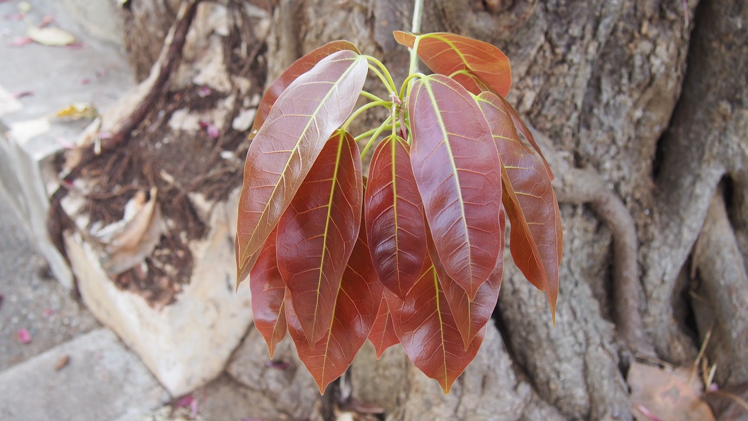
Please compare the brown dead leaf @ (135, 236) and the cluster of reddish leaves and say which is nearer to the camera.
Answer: Closer: the cluster of reddish leaves
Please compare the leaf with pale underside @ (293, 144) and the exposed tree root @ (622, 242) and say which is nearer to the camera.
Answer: Closer: the leaf with pale underside
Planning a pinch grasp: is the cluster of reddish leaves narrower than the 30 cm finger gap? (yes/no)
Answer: Yes.
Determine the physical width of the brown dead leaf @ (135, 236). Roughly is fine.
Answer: Around 5 cm across.
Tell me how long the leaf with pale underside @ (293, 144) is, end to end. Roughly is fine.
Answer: Estimated 16 cm.
